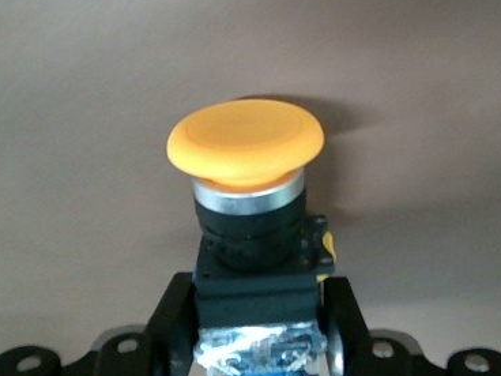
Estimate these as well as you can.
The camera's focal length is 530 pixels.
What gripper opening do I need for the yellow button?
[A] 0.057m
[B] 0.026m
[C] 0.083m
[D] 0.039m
D
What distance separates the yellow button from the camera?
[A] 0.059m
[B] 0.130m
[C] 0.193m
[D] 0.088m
B
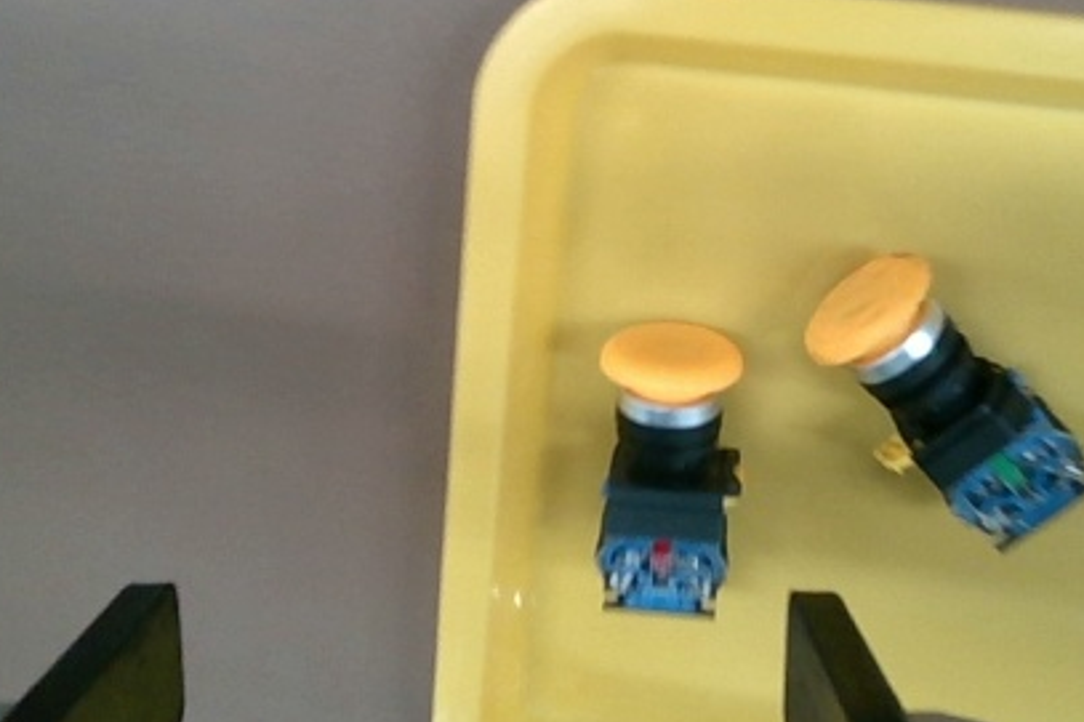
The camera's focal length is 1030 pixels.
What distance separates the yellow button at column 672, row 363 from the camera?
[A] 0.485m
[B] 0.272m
B
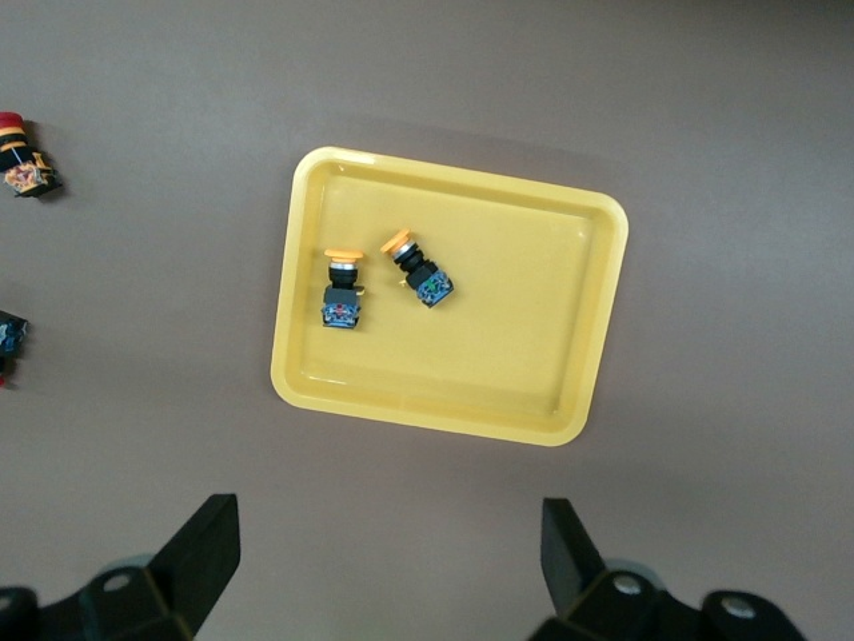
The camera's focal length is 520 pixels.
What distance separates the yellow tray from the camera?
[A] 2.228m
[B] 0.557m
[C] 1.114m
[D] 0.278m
B
